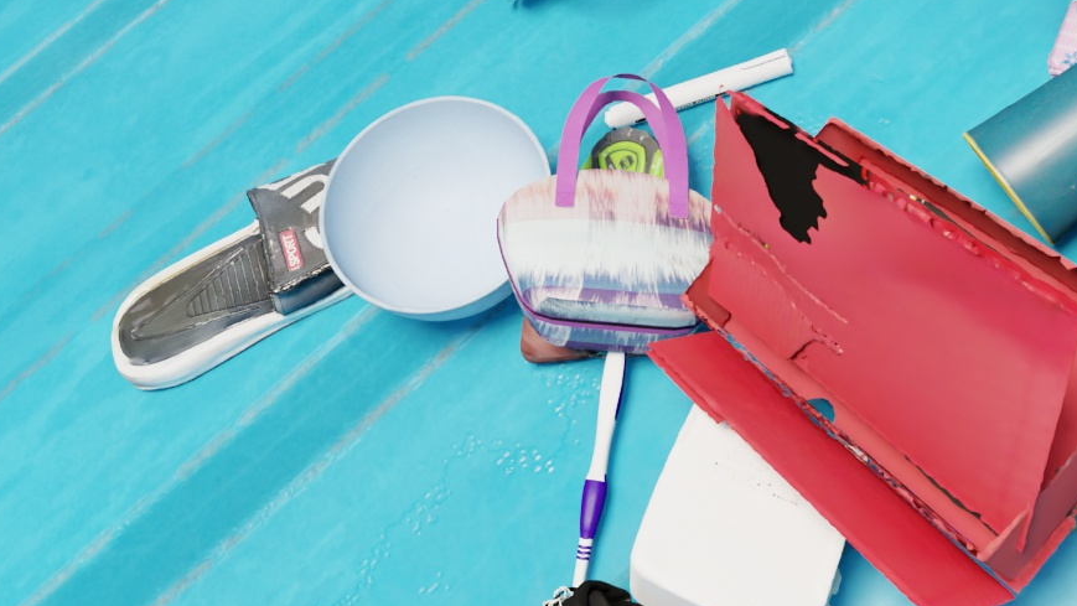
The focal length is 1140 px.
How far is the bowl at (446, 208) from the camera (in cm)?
73.8
